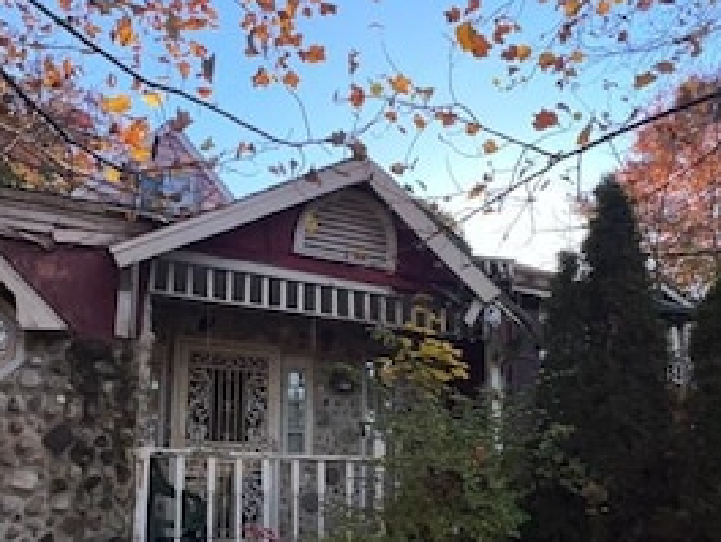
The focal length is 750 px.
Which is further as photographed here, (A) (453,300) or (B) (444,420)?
(A) (453,300)

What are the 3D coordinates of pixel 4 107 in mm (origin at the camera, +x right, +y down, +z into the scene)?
(-2041, -887, 4449)

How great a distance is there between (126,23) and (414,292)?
162 inches

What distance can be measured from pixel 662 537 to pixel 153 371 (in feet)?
17.4

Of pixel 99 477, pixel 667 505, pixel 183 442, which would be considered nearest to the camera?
pixel 667 505

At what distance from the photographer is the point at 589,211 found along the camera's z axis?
5.57 meters

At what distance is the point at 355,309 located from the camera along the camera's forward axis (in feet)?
25.1

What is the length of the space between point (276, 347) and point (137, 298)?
1.99m

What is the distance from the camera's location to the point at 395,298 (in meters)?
7.95

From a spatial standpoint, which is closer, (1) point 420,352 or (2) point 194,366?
(1) point 420,352

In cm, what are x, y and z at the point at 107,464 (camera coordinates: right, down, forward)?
(-233, 179, 661)

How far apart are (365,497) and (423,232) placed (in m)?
2.87

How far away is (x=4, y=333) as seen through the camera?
650cm

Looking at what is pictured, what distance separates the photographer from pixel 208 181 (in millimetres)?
13917

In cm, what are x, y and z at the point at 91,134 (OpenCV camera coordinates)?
(-165, -78, 474)

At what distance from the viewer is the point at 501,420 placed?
531cm

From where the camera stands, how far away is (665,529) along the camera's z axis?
14.4 ft

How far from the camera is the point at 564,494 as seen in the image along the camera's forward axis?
494 centimetres

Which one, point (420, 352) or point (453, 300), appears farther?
point (453, 300)

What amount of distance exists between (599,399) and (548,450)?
0.49 meters

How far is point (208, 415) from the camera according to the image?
26.3ft

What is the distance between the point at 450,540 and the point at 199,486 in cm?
336

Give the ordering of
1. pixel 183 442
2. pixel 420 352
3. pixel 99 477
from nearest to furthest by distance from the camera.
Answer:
1. pixel 420 352
2. pixel 99 477
3. pixel 183 442
